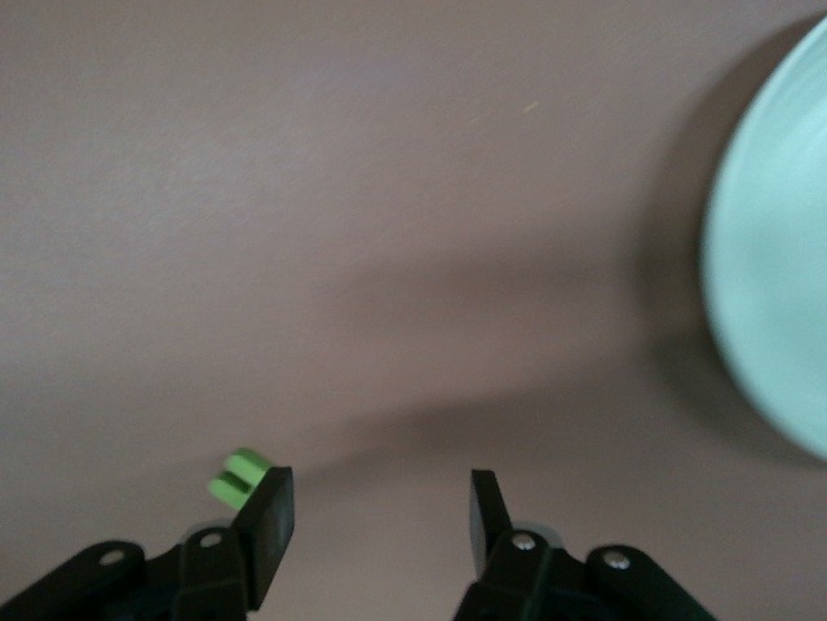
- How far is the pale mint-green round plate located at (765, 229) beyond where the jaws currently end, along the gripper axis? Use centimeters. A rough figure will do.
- 5cm
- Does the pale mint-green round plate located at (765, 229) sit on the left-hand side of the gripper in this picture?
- nope
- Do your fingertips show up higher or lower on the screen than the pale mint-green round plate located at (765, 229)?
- lower
